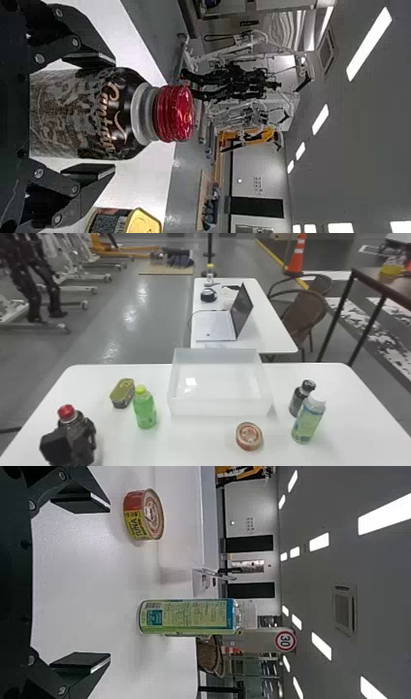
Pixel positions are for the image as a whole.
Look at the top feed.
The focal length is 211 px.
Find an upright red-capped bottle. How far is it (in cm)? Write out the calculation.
Pixel: (177, 115)
Opposite edges: (112, 69), (112, 159)
Apparent span = 159 - 69 = 90 px
Physical span ~ 6.1 cm
Depth = focal length * physical span / apparent span = 211 * 6.1 / 90 = 14.3 cm
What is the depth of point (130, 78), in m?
0.142
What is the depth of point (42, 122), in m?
0.131
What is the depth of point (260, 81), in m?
2.483
